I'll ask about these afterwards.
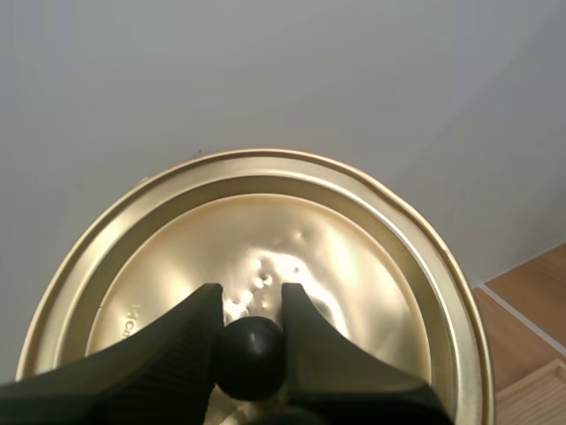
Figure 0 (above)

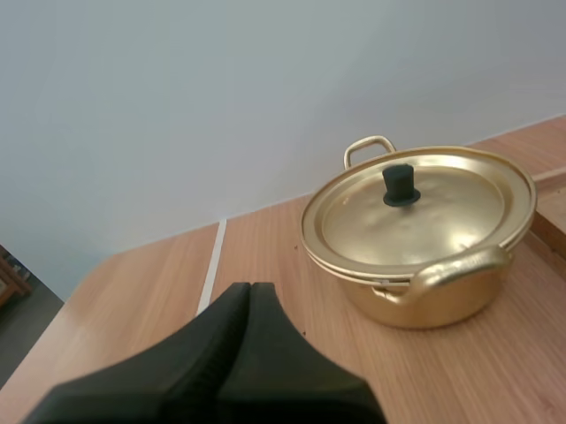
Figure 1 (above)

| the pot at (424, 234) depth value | 8.8in |
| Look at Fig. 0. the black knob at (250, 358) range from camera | 4.2in |
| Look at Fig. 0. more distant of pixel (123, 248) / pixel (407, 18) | Pixel (407, 18) |
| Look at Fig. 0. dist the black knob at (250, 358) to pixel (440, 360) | 2.9in |
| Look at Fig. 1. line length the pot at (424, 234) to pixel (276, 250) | 7.9in |
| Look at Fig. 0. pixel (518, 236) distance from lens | 20.8in |
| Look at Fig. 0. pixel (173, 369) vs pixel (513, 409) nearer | Pixel (173, 369) |
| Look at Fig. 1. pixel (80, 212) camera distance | 18.9in |
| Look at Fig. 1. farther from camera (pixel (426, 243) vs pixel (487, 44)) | Pixel (487, 44) |
